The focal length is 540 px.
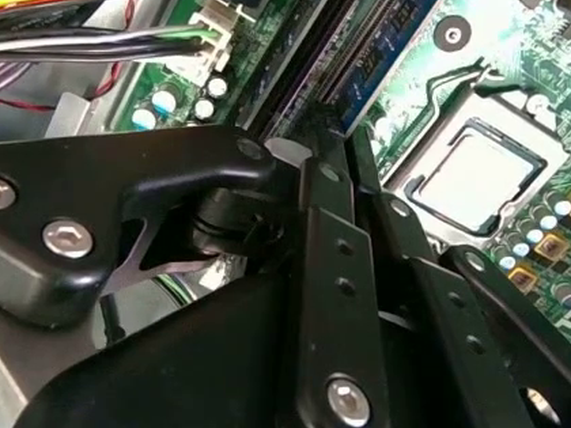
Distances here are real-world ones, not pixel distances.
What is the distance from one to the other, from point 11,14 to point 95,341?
0.08 metres

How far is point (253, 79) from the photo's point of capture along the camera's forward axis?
17.1cm

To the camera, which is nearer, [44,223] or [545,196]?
[44,223]

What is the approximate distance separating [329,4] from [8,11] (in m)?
0.09

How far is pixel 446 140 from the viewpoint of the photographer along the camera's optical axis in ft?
0.61

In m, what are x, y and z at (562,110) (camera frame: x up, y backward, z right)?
(0.036, -0.183, 0.096)

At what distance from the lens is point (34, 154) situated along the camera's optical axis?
8.6 cm

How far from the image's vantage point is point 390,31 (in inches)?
6.35

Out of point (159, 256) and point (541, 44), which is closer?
point (159, 256)

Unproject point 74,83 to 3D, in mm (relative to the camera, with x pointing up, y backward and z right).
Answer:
(48, -195, -78)

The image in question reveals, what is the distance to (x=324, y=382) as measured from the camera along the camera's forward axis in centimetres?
7.0

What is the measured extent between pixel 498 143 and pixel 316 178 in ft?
0.31

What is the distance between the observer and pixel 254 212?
0.376 ft

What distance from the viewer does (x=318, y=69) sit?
17.4 centimetres

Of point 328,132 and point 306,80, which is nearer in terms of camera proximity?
point 328,132

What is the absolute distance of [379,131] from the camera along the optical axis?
18.7 cm

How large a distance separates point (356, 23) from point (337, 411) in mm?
130

